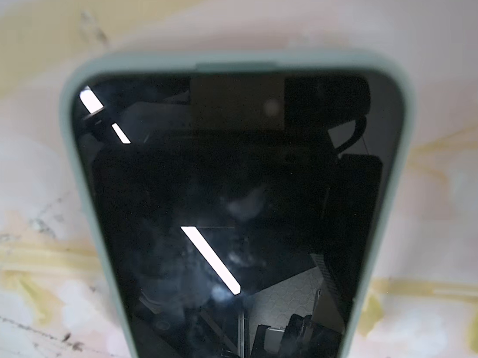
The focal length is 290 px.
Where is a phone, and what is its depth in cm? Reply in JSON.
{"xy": [236, 156], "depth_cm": 7.4}
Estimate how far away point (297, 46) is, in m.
0.06
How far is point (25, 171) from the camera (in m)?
0.08
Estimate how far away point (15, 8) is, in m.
0.06
